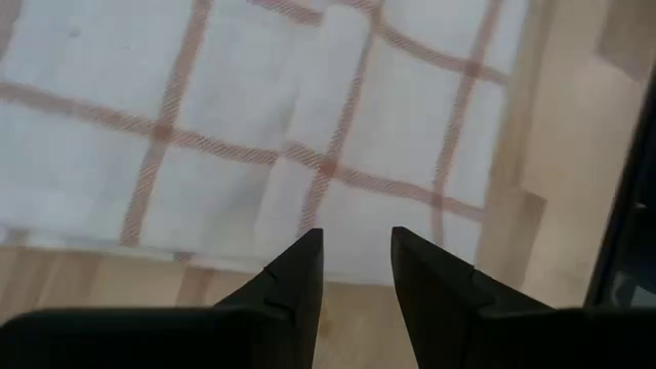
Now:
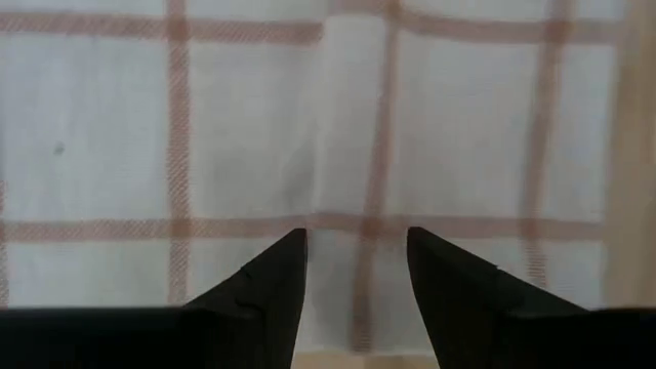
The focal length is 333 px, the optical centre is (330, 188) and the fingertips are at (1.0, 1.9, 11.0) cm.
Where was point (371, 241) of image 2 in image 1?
[326, 179]
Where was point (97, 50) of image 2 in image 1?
out of view
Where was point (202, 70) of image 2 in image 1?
[222, 13]
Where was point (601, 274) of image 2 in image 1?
[478, 246]
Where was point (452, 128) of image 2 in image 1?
[396, 116]
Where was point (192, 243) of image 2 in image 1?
[169, 147]
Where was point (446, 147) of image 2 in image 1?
[389, 128]
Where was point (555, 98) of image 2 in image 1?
[466, 114]
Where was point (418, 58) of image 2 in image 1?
[385, 60]
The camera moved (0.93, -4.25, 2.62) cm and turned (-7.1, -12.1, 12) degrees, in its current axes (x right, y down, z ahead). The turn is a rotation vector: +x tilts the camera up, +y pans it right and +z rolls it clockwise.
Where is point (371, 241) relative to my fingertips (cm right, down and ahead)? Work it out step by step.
Same point in image 1: (326, 179)
Lens distortion: small
Corrected for the turn = (326, 179) rotated by (7.1, 12.1, -12) degrees = (391, 130)
Disparity in y = 130 - 241 = -111 px
Pixels from centre = 130 - 188 = -58 px
Depth = (focal length * move down - pixels from centre * move ahead) / disparity = (333 * (-4.25) - (-58) * 2.62) / (-111) = (-1415.25 - (-151.96)) / (-111) = -1263.29 / (-111) = 11.4 cm
Right of the camera = (x - centre x) * depth / focal length = (371 - 330) * 11.4 / 333 = 1.4 cm
Down from the camera = (y - centre y) * depth / focal length = (241 - 188) * 11.4 / 333 = 1.8 cm
Offset = (right, down, depth) - fingertips = (1.4, 1.8, 11.4) - (1.0, 1.9, 11.0) = (0.4, -0.1, 0.4) cm
Between the fingers? yes
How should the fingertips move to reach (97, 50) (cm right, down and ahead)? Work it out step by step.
Same point in image 1: out of view, so can't triangulate
Estimated depth: about 10.5 cm
Right of the camera: about -7.5 cm
Down from the camera: about -4.4 cm
Offset = (right, down, depth) - fingertips = (-7.5, -4.4, 10.5) - (1.0, 1.9, 11.0) = (-8.5, -6.3, -0.5) cm
Between the fingers? no
